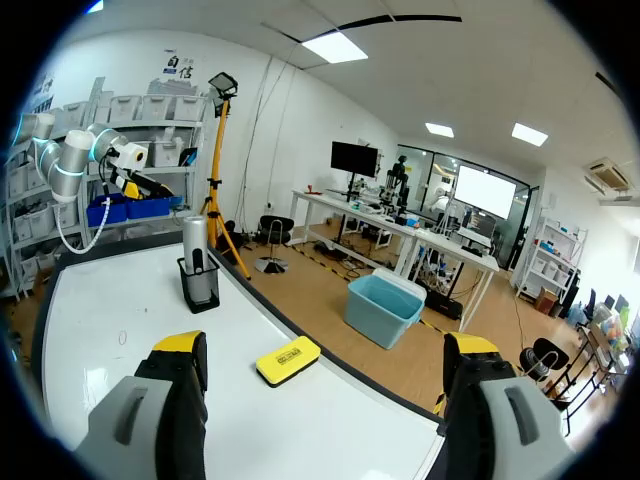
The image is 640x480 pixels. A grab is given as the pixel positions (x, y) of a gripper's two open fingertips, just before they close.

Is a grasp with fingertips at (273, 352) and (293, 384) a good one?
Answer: Yes

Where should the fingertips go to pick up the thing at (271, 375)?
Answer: [[266, 353], [296, 387]]

